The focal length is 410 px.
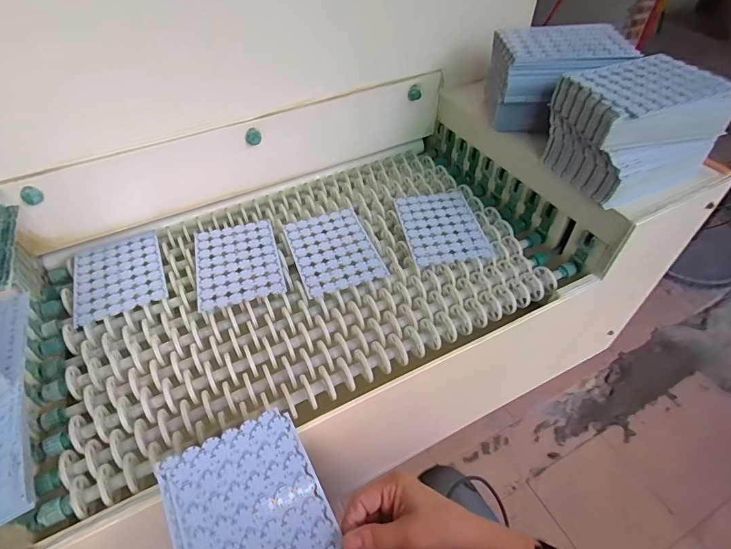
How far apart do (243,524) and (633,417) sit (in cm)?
145.6

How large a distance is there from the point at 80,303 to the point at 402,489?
0.473 m

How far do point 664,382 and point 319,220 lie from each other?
1.447 metres

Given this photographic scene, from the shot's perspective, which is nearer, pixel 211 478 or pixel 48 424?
pixel 211 478

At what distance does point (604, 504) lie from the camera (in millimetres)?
1207

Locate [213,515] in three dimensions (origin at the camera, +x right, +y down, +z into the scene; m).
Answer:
(-0.127, 0.202, 0.347)

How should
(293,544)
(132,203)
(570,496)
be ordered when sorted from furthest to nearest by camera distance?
(570,496)
(132,203)
(293,544)

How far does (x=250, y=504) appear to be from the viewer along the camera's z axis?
35.5 cm

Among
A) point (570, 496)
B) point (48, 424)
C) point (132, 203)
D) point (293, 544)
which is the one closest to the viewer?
point (293, 544)

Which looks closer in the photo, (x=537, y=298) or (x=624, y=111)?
(x=624, y=111)

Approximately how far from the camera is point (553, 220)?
61.6 cm

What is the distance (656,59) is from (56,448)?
2.776ft

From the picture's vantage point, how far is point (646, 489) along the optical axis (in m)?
1.221

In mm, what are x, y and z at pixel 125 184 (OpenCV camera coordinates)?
(-362, -135, 614)

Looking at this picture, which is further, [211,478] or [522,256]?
[522,256]

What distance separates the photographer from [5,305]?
0.393m

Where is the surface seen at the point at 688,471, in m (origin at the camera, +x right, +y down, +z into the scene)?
(0.946, 0.577, 1.243)

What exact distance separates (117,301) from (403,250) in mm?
403

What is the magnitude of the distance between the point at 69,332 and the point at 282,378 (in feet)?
0.947

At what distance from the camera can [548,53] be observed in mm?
565

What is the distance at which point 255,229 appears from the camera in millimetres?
638

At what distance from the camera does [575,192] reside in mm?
555

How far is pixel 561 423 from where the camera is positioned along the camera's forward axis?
1378mm
